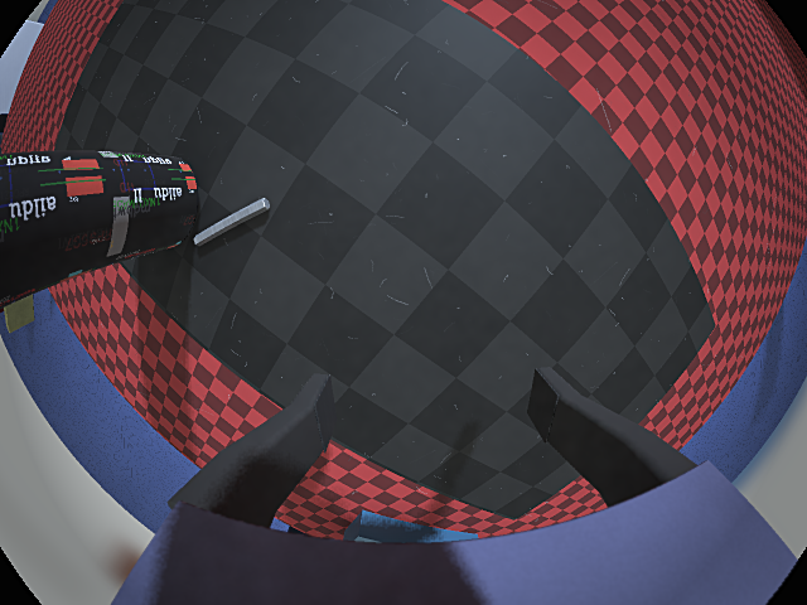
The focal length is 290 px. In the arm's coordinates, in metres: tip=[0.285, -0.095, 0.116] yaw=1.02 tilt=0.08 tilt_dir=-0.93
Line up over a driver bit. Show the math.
Driver bit: at (232, 221)
Where the gripper would land: (430, 353)
Gap right in the picture ≈ -0.096 m
Gap up in the picture ≈ 0.072 m
Picture right, in the arm's axes = (cos(yaw), sin(yaw)) = (cos(1.02), sin(1.02)) = (0.523, 0.852)
Picture up, in the arm's axes = (-sin(yaw), cos(yaw)) = (-0.852, 0.523)
Move = gap right × picture right + gap up × picture up = -0.096 × (0.523, 0.852) + 0.072 × (-0.852, 0.523) = (-0.112, -0.044) m
Target = tip + move = (0.285, -0.095) + (-0.112, -0.044) = (0.173, -0.139) m
Length of the move = √((-0.112)² + (-0.044)²) = 0.120 m
Lined up before the move (within 0.02 m)? 0.120 ≥ 0.02, so no
